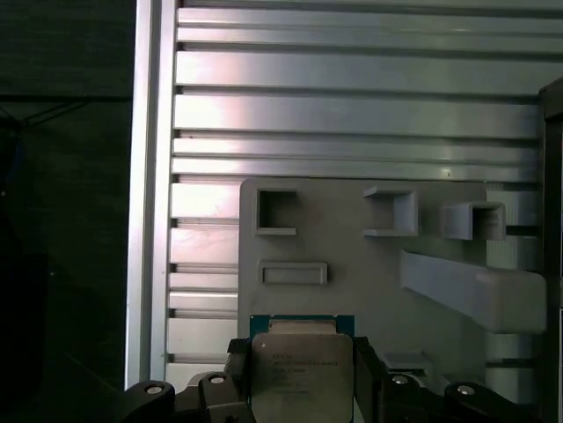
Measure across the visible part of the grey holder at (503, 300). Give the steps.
Real size ~ 2.8 cm
Edge pixels: (469, 316), (477, 265)
Size in the image = sqrt((477 - 469)**2 + (316 - 265)**2) = 52 px
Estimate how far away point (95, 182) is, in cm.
116.7
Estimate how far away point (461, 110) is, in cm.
31.3
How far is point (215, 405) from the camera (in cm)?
9.1
